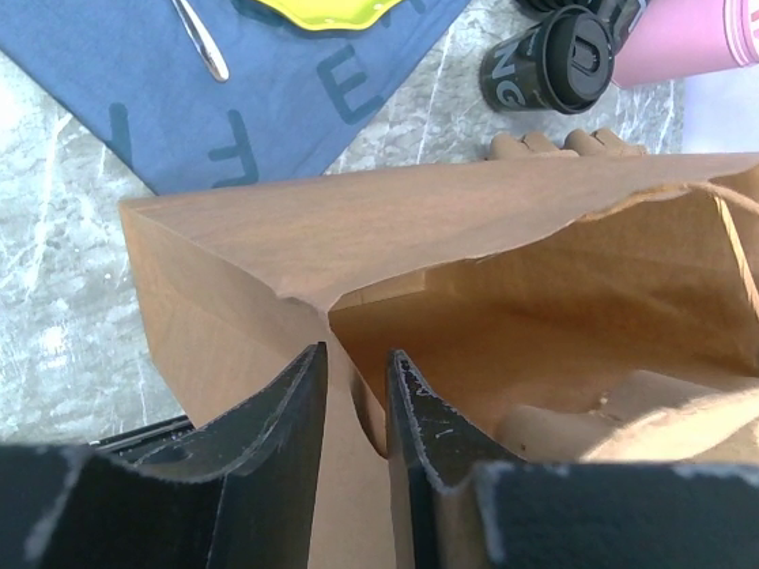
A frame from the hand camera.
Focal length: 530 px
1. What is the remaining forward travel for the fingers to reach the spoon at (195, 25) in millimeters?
~299 mm
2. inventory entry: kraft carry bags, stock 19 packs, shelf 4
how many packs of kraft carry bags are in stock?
19 packs
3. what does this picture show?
a dark robot gripper is at an open brown paper bag, with a blue cloth and some containers on the surface behind it.
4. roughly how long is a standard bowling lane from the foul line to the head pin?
about 60 feet (18 m)
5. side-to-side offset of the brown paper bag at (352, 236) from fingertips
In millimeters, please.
left by 4 mm
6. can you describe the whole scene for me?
an open brown paper bag fills much of the view, with dark gripper fingers at its near edge. behind it is a grey marbled surface with a blue lettered cloth, a yellow-green dish and a metal utensil handle. a black lidded container and a pink one sit toward the upper right.
